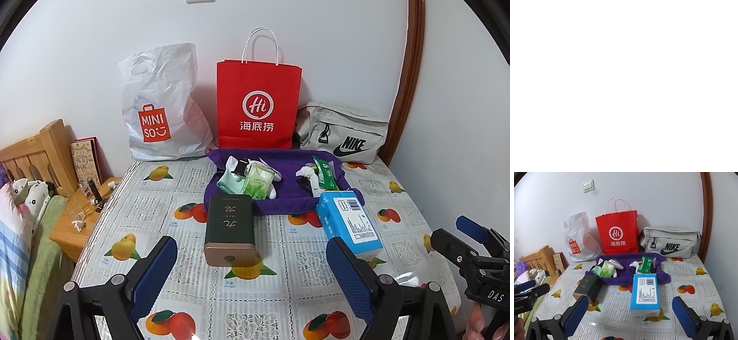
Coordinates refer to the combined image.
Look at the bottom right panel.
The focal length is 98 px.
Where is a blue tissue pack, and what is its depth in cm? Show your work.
Pixel: (644, 295)
Edge pixels: (631, 294), (658, 295)
Size in pixels = √((658 - 631)² + (295 - 294)²) = 27 px
Real size ≈ 8.8 cm
Distance from the camera = focal length × real size / size in pixels = 98 × 8.8 / 27 = 31.9 cm
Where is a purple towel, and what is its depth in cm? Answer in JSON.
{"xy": [610, 279], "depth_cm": 41.7}
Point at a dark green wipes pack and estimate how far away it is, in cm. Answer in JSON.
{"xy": [646, 265], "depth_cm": 45.5}
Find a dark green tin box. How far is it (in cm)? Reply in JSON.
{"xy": [587, 288], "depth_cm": 34.7}
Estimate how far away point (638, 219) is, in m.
0.59
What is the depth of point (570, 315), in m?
0.07
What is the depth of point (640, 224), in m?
0.61
